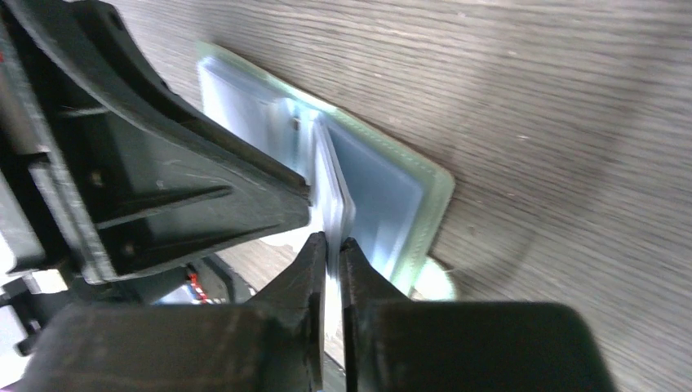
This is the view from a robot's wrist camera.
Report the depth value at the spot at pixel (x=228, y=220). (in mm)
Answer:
~148 mm
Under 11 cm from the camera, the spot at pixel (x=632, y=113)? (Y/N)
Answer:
Y
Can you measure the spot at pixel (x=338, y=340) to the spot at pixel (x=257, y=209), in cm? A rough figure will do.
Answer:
~13 cm
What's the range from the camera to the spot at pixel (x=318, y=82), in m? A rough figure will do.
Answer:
~0.15 m
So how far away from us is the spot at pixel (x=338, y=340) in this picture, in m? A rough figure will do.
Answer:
~0.24 m
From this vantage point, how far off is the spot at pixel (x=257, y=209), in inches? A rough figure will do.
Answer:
~6 in
